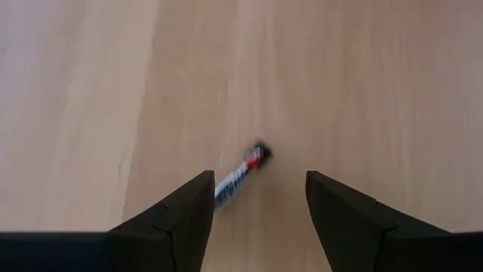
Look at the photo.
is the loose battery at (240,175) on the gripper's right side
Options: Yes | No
No
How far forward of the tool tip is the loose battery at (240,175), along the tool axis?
1.9 cm.
